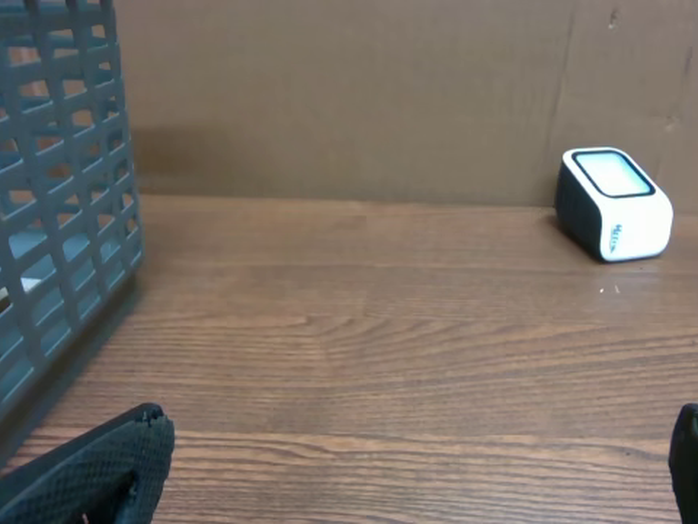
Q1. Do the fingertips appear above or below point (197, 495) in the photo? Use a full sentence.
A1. In the photo, the fingertips are above point (197, 495).

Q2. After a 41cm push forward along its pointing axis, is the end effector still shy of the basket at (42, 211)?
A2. No.

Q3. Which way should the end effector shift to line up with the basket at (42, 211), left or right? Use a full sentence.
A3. Compared with the jaws, the basket at (42, 211) is off to the left.

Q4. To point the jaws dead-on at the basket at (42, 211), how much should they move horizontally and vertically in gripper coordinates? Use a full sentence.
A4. The sideways and vertical offset from the gripper's axis to the basket at (42, 211) is 22.1cm left and 2.3cm down.

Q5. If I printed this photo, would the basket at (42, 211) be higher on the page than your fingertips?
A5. Yes.

